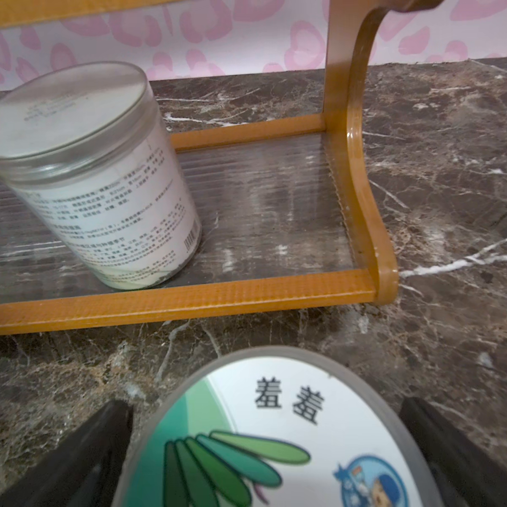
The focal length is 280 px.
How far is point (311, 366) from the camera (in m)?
0.09
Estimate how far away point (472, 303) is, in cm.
18.5
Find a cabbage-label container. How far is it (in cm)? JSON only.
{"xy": [73, 140], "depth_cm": 12.3}
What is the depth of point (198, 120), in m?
0.35
